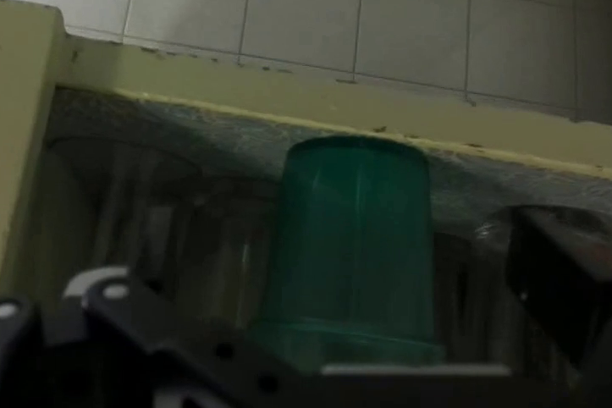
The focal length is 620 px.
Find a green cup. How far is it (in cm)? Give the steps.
Location: (357, 237)
Opposite edges: (270, 255), (432, 248)
Size in pixels = sqrt((432 - 270)**2 + (255 - 248)**2) = 162 px
Actual size ~ 6.8 cm
Distance from the camera = focal length * actual size / size in pixels = 620 * 6.8 / 162 = 26.0 cm
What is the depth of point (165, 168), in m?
0.336
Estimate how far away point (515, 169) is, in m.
0.269
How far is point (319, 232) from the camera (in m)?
0.254
